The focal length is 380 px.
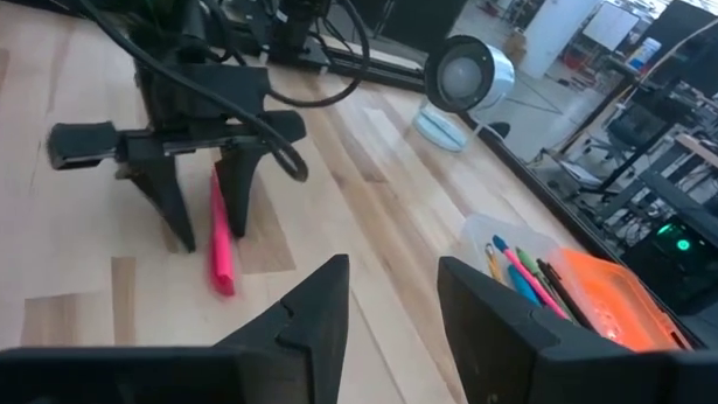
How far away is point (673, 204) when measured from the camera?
2.45 m

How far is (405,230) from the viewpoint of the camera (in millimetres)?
432

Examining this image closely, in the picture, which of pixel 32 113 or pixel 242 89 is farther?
pixel 32 113

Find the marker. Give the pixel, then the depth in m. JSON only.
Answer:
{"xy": [220, 255], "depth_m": 0.290}

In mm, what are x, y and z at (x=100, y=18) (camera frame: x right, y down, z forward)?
(-149, -106, 218)

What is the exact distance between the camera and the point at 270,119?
12.80 inches

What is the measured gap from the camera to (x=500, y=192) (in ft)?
2.02

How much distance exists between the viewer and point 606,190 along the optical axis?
3.15 metres

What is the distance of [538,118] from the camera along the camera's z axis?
14.012 ft

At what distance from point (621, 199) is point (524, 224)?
9.622ft

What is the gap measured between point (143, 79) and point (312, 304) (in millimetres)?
281

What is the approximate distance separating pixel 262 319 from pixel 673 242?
10.056ft

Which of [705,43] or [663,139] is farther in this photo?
[663,139]

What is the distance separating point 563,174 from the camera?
3.28 meters

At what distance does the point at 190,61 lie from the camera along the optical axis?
0.28m

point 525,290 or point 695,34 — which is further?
point 695,34

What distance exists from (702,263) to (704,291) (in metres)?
0.16

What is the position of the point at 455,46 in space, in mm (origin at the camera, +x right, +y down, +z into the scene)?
(147, -236, 575)
